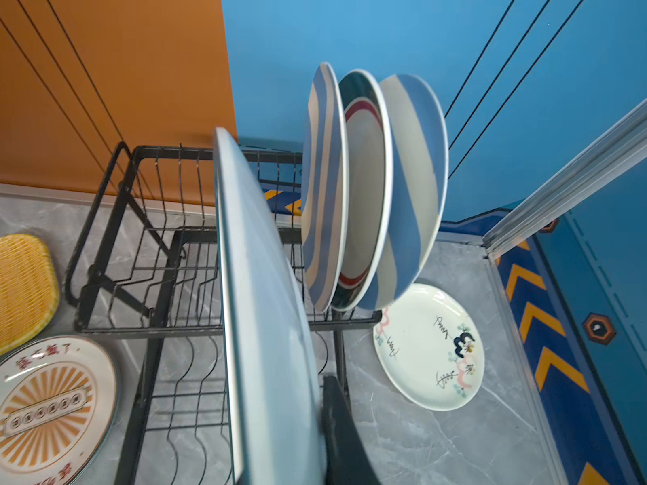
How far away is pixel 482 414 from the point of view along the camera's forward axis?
0.475m

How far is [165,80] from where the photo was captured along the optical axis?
369 millimetres

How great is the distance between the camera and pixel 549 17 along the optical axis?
32.0cm

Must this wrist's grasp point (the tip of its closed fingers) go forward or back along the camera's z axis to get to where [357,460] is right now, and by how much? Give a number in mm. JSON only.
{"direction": "back", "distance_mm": 33}

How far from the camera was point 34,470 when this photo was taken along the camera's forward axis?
1.112 feet

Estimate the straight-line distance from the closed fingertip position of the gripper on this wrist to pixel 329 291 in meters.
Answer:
0.118

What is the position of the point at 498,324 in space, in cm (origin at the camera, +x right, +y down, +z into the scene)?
(34.0, 14.9, 55.8)

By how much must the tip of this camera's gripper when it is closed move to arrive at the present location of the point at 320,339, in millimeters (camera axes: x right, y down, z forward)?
(-1, 110, 387)

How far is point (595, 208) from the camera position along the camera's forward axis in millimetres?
486

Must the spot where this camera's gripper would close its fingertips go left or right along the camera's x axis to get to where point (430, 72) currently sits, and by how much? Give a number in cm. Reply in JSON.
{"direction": "right", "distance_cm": 14.8}

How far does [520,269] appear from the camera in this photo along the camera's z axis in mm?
620

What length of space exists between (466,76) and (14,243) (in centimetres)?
77.0

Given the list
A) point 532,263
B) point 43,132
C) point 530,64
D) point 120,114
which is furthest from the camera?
point 532,263

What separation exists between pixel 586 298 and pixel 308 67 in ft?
1.872

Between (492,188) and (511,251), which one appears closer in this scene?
(492,188)

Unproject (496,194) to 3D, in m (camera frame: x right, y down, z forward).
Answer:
(0.347, -0.092, 0.570)

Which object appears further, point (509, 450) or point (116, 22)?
point (509, 450)

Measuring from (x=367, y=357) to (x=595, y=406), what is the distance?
35.9 cm

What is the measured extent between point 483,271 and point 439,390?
271 millimetres

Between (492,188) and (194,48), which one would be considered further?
(492,188)

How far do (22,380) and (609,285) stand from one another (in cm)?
90.2

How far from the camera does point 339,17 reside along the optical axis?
31.3 cm

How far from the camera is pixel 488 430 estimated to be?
46.5 cm

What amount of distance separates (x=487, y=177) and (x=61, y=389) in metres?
0.777

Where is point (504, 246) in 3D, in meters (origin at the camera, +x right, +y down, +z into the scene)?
(0.411, 0.007, 0.651)

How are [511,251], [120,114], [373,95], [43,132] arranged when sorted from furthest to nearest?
[511,251]
[43,132]
[120,114]
[373,95]

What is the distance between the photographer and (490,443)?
1.498 feet
